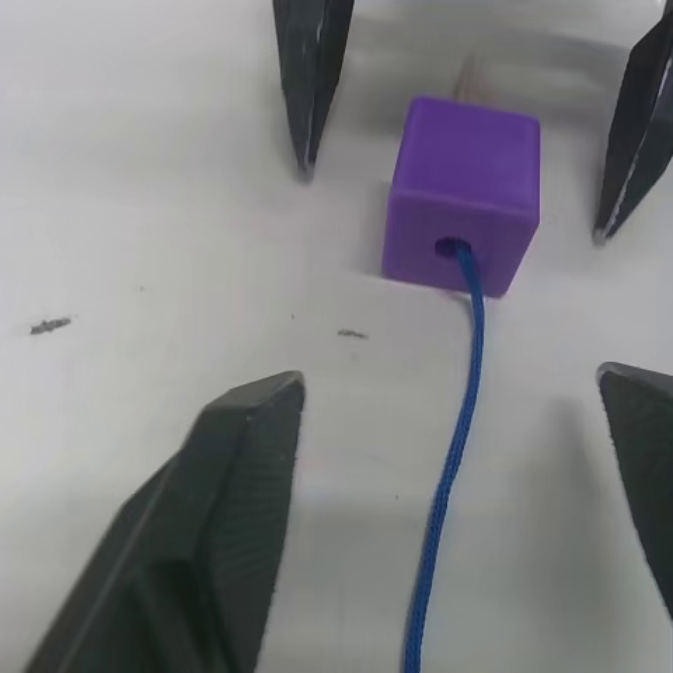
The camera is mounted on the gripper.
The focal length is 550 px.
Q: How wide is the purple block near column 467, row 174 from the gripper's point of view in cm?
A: The breadth of the purple block near column 467, row 174 is about 2.8 cm.
